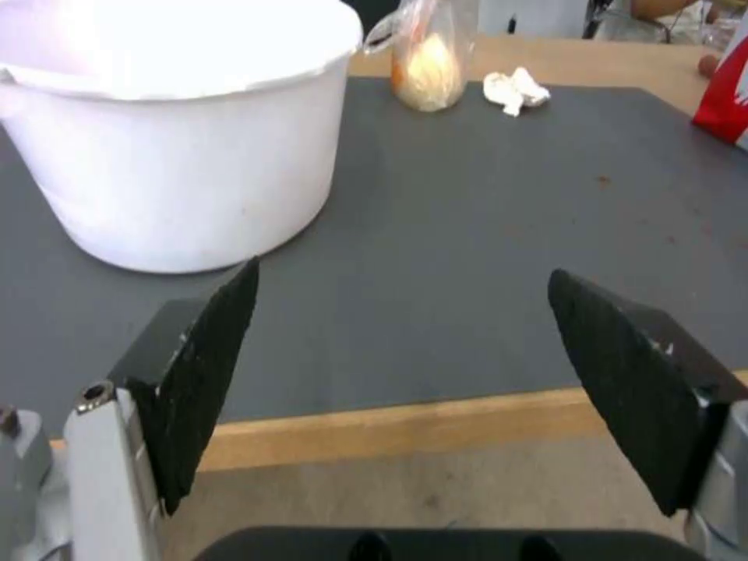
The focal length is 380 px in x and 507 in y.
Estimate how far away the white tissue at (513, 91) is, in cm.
42.7
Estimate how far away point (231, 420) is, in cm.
16.6
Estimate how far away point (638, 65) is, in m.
0.654
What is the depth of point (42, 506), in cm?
7.2
